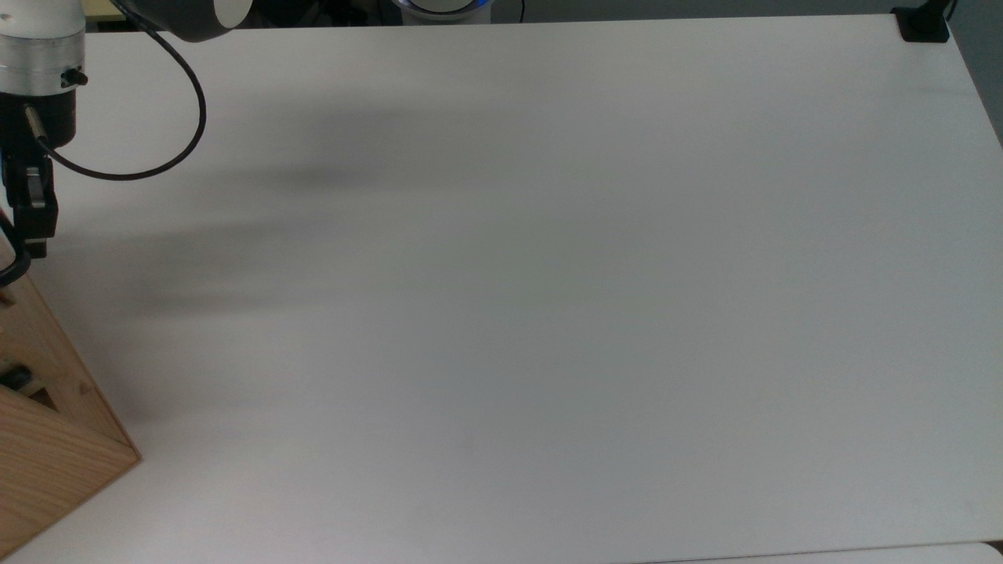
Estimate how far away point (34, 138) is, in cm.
56.0
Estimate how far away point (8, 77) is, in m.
0.52
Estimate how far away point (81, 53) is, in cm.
55.3
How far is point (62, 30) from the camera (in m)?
0.52
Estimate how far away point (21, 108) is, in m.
0.54
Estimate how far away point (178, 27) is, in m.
0.56
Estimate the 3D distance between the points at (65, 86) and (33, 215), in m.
0.11
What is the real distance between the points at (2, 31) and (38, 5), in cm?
3.0
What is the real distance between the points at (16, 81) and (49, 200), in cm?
10.1
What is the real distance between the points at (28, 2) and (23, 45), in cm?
3.2
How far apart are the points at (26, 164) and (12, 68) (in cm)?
8.8
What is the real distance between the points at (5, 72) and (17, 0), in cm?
5.6
